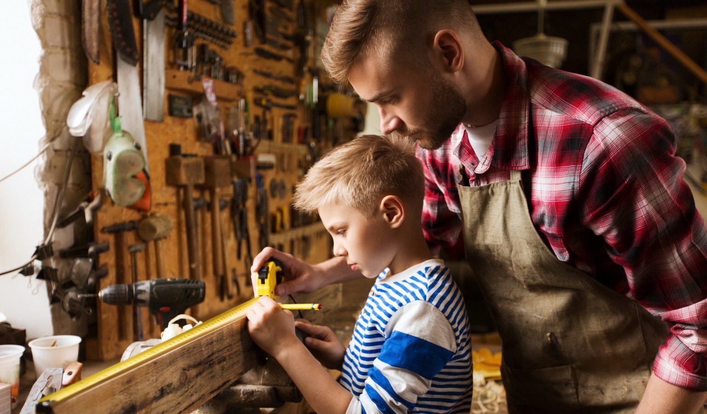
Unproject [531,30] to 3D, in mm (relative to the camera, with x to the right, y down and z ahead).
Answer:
(2256, -2236, 6664)

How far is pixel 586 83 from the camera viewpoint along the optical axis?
1252mm

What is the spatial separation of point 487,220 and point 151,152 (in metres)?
2.10

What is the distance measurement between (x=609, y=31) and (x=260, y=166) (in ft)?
15.0

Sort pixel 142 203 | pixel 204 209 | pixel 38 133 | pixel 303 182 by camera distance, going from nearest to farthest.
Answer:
1. pixel 303 182
2. pixel 38 133
3. pixel 142 203
4. pixel 204 209

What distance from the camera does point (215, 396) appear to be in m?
1.39

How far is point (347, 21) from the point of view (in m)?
1.23

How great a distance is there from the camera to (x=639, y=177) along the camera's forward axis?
111cm

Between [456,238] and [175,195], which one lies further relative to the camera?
[175,195]

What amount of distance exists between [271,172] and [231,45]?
1.12 m

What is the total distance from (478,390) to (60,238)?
6.30 feet

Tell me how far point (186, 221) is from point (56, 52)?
4.05 ft

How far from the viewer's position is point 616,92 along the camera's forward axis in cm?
123

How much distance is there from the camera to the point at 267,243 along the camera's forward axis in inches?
165

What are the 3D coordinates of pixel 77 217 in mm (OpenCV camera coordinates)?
(-1265, 50, 2410)

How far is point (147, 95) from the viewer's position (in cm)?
274

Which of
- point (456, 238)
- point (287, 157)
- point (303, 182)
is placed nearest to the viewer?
point (303, 182)

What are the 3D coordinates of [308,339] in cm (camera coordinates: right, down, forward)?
(-13, 39, 155)

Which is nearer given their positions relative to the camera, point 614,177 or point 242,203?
point 614,177

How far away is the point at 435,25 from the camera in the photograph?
121 cm

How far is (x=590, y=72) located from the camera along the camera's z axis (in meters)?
6.26

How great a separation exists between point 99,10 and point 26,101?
525mm

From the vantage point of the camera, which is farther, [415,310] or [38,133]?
[38,133]
